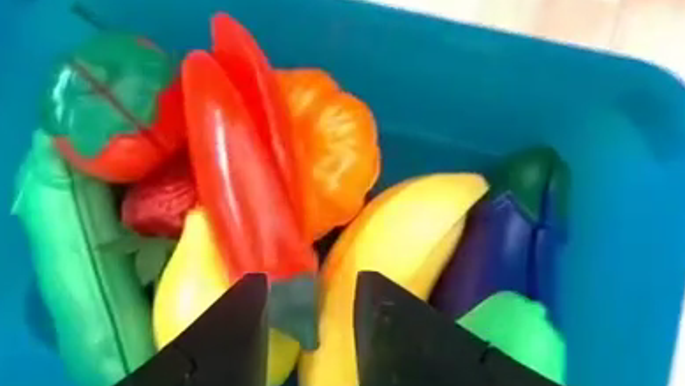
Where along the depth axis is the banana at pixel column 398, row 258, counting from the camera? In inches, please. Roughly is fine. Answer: 6
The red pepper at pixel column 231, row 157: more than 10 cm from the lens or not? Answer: yes
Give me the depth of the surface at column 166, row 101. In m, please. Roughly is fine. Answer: 0.15
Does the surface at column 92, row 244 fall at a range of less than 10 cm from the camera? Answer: no
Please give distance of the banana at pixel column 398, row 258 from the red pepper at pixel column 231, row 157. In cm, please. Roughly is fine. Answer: 5
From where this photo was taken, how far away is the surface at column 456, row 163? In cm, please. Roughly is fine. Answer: 19
